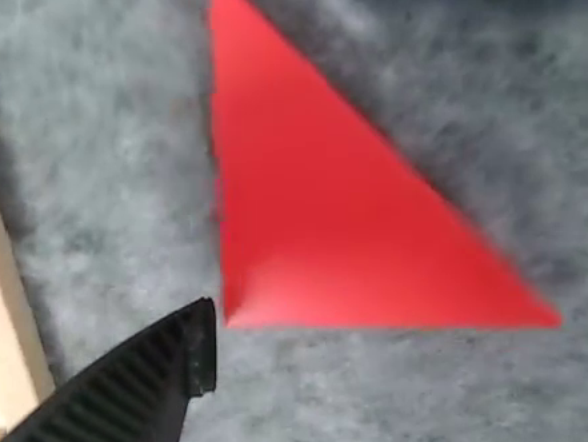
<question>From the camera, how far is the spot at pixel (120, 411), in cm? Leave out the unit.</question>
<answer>9.3</answer>
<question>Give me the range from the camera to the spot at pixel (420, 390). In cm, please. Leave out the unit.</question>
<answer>14.1</answer>
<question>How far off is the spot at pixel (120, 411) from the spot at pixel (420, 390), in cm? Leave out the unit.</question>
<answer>7.5</answer>
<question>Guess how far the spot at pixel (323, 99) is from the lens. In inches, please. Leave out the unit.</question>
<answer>4.6</answer>
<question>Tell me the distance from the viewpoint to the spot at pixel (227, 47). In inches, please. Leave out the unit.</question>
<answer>4.5</answer>
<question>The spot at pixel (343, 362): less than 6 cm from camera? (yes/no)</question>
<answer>No.</answer>
